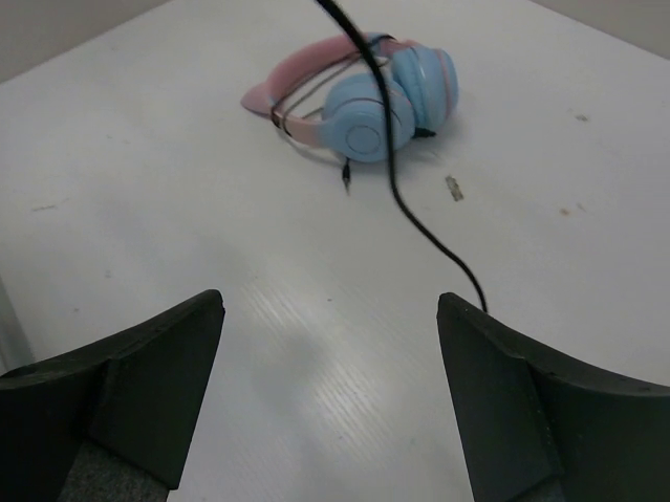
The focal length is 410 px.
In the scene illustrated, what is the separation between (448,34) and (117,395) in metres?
0.563

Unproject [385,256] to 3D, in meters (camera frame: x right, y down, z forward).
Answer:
(0.044, 0.005, 0.362)

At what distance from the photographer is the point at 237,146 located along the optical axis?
0.451 m

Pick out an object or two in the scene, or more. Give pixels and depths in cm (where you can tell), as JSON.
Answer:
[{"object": "small scrap", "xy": [453, 187], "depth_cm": 39.4}, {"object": "cable", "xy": [392, 157]}]

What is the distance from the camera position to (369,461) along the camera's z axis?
0.925 ft

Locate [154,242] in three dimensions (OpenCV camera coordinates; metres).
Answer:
(-0.173, -0.008, 0.396)

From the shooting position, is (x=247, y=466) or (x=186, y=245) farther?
(x=186, y=245)

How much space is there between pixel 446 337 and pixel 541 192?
302mm

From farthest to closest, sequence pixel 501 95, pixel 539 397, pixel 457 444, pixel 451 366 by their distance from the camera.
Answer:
pixel 501 95 > pixel 457 444 > pixel 451 366 > pixel 539 397

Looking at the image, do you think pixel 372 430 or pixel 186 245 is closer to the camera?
pixel 372 430

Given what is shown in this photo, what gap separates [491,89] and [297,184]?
0.811 feet

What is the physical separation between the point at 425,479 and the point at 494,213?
0.230 m

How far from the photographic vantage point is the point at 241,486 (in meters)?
0.283

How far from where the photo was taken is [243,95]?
19.42 inches

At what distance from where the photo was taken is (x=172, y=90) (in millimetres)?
511

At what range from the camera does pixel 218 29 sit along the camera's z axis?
1.874ft

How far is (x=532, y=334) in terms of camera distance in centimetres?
31.4

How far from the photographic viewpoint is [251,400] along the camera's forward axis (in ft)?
1.022
